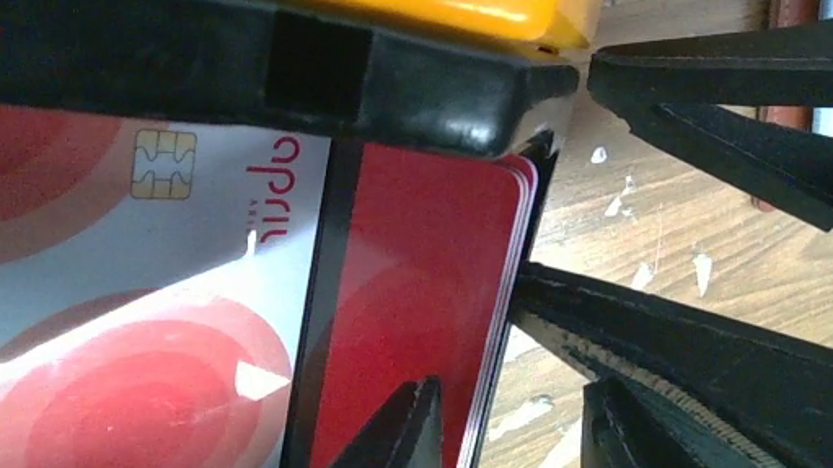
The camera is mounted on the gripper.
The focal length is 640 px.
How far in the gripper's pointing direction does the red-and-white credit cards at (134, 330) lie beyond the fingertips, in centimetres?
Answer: about 1.5 cm
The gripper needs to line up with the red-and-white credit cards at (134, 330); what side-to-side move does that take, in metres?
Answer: left: 0.064 m
